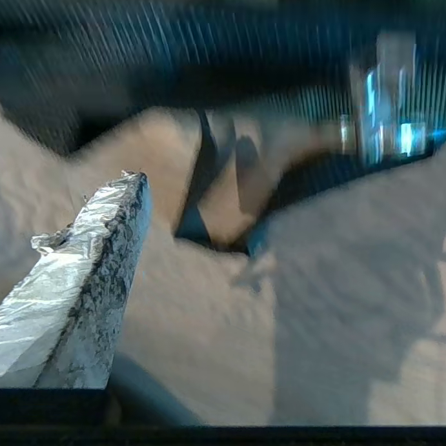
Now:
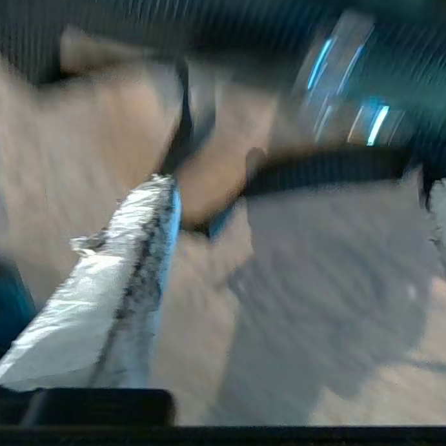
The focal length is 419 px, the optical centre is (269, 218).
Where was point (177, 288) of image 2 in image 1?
[223, 303]
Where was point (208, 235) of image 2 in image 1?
[248, 253]
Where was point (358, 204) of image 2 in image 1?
[396, 199]
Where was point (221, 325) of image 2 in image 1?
[276, 337]
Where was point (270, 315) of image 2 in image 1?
[324, 320]
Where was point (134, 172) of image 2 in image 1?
[166, 203]
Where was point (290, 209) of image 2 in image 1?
[327, 214]
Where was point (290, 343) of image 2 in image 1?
[348, 345]
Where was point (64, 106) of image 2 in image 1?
[88, 151]
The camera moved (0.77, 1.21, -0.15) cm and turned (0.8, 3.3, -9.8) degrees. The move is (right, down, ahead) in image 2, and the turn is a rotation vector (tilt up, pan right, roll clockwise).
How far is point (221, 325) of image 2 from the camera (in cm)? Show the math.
In image 1: (276, 337)
Lens distortion: small
With the camera's turn undone = (276, 337) rotated by (-0.8, -3.3, 9.8) degrees = (231, 341)
Shift in y = 341 - 325 = 16 px
Pixels from centre = 341 - 218 = 123 px
Depth = (focal length × move down - pixels from centre × move ahead) / shift = (419 × 1.21 - 123 × (-0.15)) / 16 = (506.99 - (-18.45)) / 16 = 525.44 / 16 = 32.8 cm
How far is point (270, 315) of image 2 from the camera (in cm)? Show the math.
In image 1: (324, 320)
Lens distortion: small
With the camera's turn undone = (324, 320) rotated by (-0.8, -3.3, 9.8) degrees = (281, 332)
Shift in y = 332 - 315 = 17 px
Pixels from centre = 332 - 218 = 114 px
Depth = (focal length × move down - pixels from centre × move ahead) / shift = (419 × 1.21 - 114 × (-0.15)) / 17 = (506.99 - (-17.1)) / 17 = 524.09 / 17 = 30.8 cm
